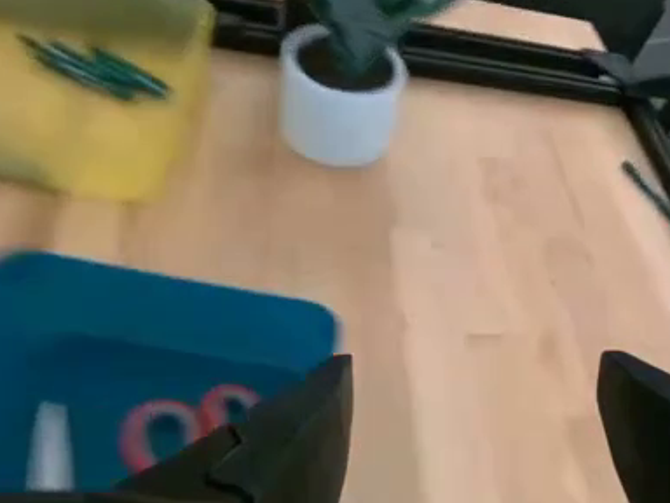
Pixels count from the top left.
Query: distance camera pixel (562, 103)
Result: 60 centimetres
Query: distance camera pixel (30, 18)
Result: 51 centimetres
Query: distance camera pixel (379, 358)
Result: 38 centimetres
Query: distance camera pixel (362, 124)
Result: 46 centimetres
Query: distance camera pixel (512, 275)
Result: 44 centimetres
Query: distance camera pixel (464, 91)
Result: 58 centimetres
